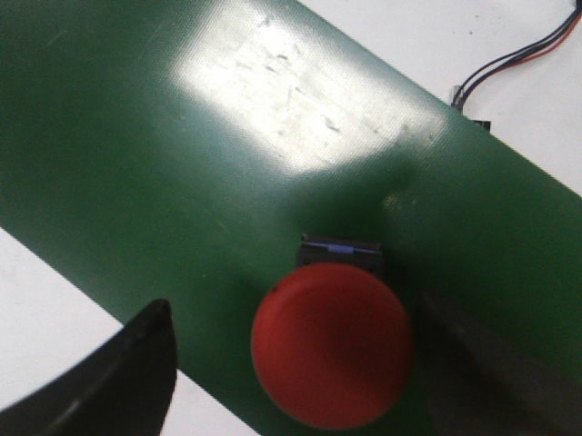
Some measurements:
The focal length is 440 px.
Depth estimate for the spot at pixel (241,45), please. 16.4 centimetres
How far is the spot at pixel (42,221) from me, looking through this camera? 17.7 centimetres
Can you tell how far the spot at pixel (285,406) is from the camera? 10.9 centimetres
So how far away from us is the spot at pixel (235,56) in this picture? 16.5 centimetres
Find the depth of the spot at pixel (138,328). 9.7 centimetres
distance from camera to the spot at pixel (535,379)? 7.4 centimetres
